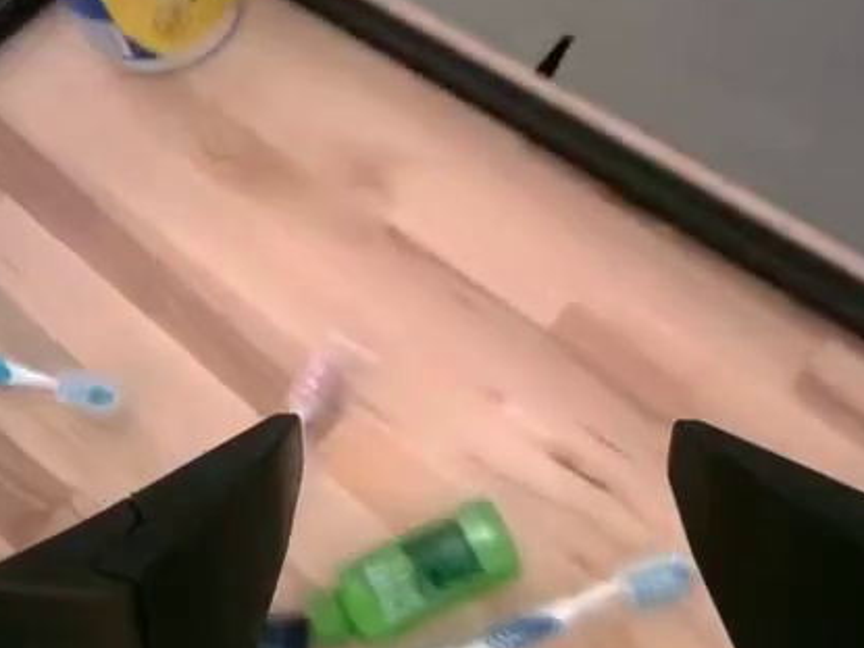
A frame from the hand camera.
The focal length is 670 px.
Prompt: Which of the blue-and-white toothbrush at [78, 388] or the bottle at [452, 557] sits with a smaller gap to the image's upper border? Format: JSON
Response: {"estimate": "the blue-and-white toothbrush"}

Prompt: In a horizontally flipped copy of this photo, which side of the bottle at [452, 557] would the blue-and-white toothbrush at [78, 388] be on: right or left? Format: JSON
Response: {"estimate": "right"}

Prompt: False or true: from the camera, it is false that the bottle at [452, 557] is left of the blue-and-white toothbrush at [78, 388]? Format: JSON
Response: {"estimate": "true"}

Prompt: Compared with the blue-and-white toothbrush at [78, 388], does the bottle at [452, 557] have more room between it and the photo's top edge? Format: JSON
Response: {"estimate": "yes"}

